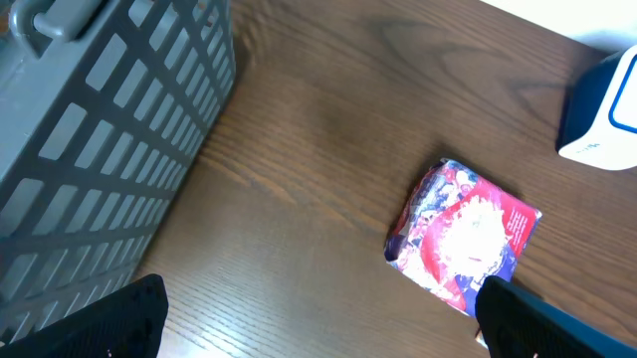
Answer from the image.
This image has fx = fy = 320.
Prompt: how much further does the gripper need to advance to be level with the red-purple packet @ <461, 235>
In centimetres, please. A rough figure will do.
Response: Only counting the approach direction, the red-purple packet @ <461, 235> is forward of the fingertip plane by 19 centimetres.

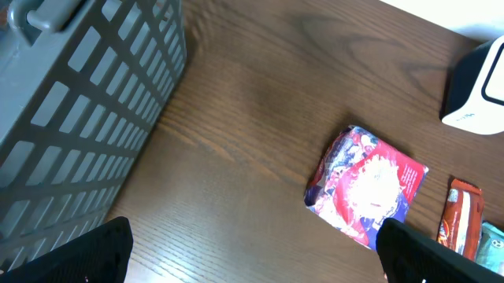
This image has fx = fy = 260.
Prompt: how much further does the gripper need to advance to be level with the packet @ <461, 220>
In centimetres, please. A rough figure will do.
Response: Only counting the approach direction, the packet @ <461, 220> is forward of the fingertip plane by 21 centimetres.

